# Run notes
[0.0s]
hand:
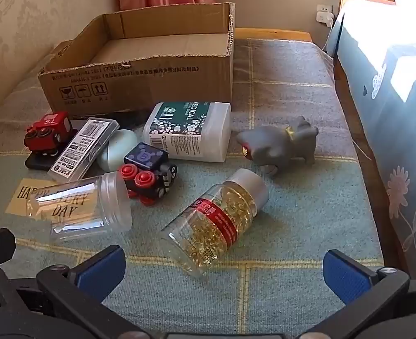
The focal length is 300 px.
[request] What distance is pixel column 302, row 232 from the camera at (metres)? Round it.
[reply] 0.26
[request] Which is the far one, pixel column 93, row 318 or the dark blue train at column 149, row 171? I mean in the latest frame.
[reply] dark blue train at column 149, row 171
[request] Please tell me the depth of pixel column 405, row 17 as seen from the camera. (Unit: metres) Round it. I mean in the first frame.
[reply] 0.97
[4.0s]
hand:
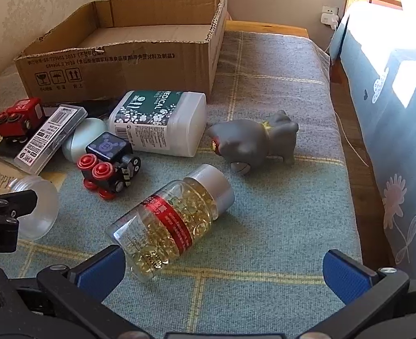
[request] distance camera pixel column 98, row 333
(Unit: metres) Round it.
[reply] 0.06
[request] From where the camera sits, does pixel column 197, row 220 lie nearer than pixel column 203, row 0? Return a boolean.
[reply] true
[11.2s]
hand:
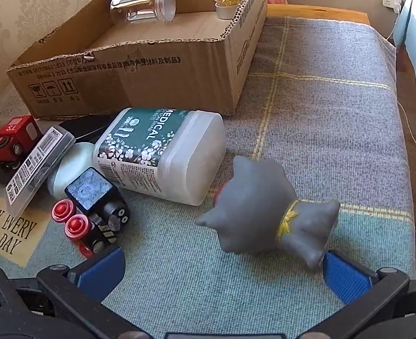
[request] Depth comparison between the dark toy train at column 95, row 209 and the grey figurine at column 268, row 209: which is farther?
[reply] dark toy train
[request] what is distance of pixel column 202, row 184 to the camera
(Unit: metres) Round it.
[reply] 0.21
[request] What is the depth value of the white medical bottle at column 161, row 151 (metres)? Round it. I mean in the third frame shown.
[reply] 0.20
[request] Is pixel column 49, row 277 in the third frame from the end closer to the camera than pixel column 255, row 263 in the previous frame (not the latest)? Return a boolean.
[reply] true
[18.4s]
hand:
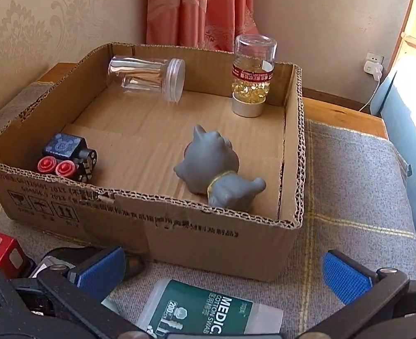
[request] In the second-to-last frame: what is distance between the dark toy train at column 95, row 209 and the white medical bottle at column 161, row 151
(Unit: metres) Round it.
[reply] 0.06
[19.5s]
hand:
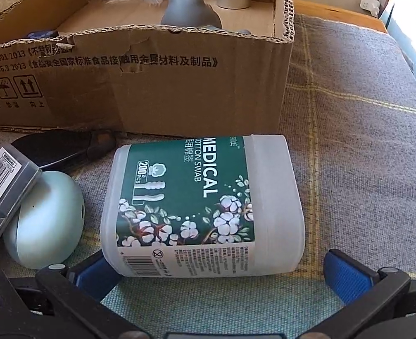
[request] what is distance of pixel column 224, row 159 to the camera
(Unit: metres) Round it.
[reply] 0.14
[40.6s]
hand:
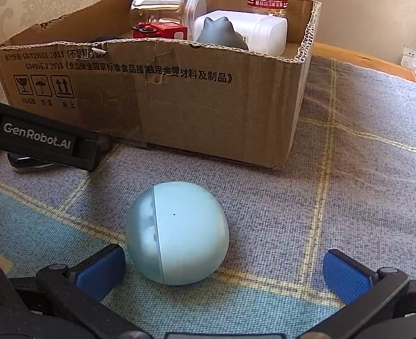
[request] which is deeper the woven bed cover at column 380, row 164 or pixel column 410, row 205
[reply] woven bed cover at column 380, row 164
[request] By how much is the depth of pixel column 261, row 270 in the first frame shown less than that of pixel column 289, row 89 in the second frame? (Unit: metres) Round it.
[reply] 0.14
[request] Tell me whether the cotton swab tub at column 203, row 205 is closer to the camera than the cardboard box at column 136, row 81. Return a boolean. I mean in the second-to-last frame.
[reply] true
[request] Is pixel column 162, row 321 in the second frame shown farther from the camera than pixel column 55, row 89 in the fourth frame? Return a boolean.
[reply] false
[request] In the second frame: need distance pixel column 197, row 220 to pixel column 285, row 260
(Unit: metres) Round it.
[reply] 0.07
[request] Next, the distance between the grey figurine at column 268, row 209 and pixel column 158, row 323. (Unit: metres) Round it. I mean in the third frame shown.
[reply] 0.09
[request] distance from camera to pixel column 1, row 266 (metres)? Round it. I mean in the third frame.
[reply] 0.21
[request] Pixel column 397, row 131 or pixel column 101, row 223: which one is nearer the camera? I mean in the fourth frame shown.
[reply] pixel column 101, row 223
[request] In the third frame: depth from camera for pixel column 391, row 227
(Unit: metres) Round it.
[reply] 0.18
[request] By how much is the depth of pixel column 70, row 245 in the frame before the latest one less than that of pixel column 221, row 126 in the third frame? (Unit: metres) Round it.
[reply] 0.08
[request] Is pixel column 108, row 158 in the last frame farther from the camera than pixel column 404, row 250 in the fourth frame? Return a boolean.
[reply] false
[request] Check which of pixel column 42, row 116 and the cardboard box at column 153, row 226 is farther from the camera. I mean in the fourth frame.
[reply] pixel column 42, row 116
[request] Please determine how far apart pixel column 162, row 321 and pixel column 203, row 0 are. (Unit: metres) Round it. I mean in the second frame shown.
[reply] 0.49
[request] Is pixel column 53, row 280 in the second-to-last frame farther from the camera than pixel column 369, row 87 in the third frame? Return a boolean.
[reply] false
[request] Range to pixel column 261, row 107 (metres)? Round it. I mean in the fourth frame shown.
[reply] 0.36
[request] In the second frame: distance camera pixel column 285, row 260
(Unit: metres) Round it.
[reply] 0.22
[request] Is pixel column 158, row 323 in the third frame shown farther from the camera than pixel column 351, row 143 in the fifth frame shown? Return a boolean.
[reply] false
